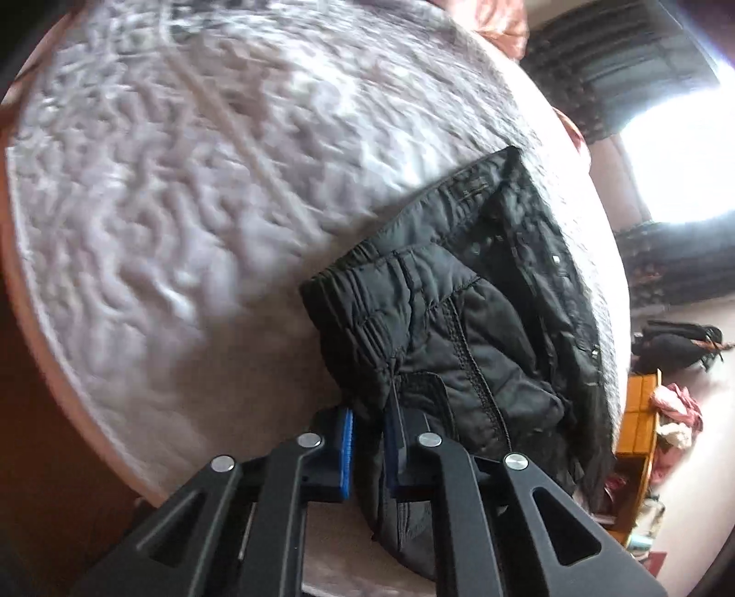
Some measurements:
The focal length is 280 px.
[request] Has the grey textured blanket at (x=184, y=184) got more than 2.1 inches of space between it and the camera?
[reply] yes
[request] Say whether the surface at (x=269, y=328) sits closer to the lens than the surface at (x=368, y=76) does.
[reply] yes
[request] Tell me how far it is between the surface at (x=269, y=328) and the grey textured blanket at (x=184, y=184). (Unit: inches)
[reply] 4
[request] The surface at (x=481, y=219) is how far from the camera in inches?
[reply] 9
